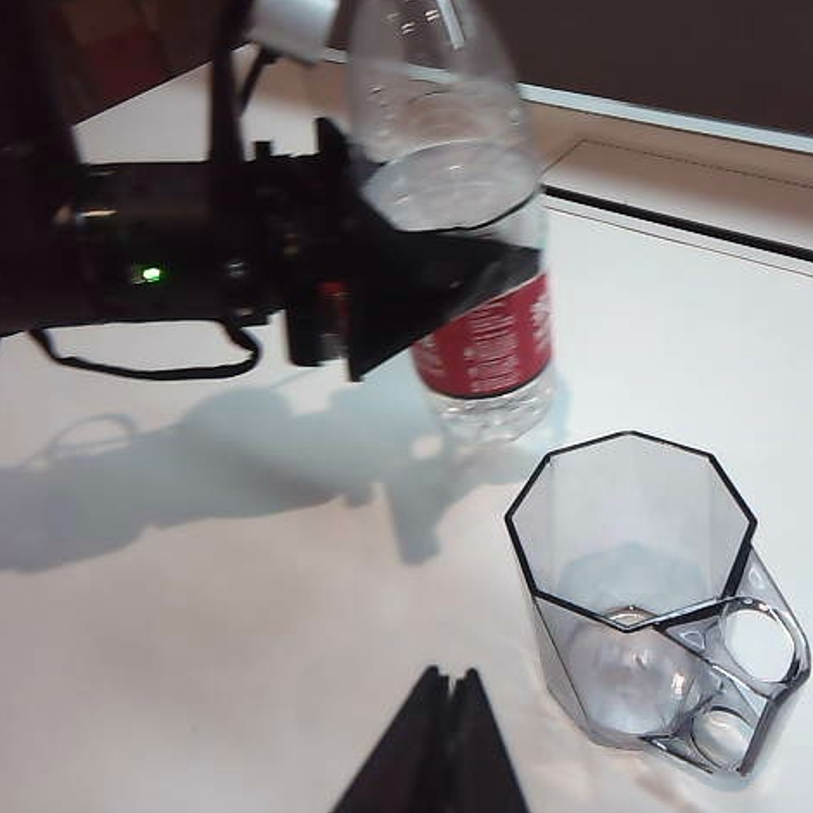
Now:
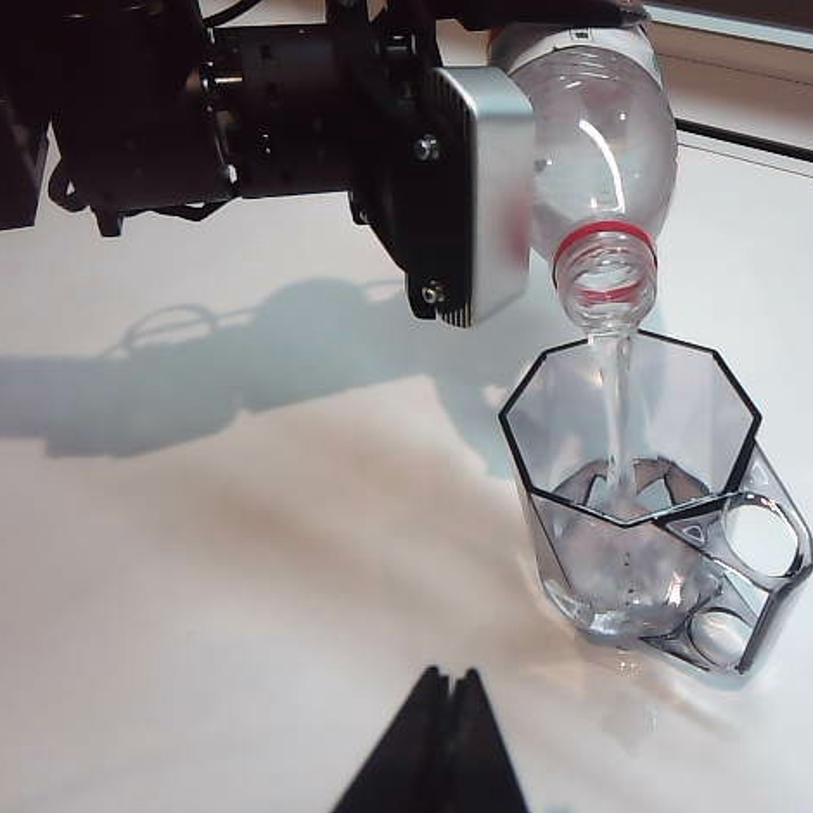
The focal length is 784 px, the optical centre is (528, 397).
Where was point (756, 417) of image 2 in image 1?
[752, 522]
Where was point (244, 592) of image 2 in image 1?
[248, 689]
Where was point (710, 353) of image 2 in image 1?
[706, 457]
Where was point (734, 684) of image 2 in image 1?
[736, 785]
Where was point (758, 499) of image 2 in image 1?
[755, 604]
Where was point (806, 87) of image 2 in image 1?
[791, 187]
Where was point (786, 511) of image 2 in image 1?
[782, 616]
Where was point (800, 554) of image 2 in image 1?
[796, 659]
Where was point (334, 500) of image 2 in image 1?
[339, 594]
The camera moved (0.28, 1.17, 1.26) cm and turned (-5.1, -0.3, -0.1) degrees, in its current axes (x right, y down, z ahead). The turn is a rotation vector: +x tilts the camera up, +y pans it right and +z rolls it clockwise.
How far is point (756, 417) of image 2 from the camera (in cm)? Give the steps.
Match in image 1: (752, 522)
Lens distortion: small
Corrected for the turn = (752, 522) rotated by (5.1, 0.3, 0.1) degrees = (754, 452)
Shift in y = 452 − 417 = 35 px
Pixels from centre = 452 − 397 = 55 px
Depth = (focal length × move down − pixels from centre × move ahead) / shift = (784 × 1.17 − 55 × 1.26) / 35 = (917.28 − 69.3) / 35 = 847.98 / 35 = 24.2 cm
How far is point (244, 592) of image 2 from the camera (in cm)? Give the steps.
Match in image 1: (248, 689)
Lens distortion: small
Corrected for the turn = (248, 689) rotated by (5.1, 0.3, 0.1) degrees = (260, 611)
Shift in y = 611 − 592 = 19 px
Pixels from centre = 611 − 397 = 214 px
Depth = (focal length × move down − pixels from centre × move ahead) / shift = (784 × 1.17 − 214 × 1.26) / 19 = (917.28 − 269.64) / 19 = 647.64 / 19 = 34.1 cm
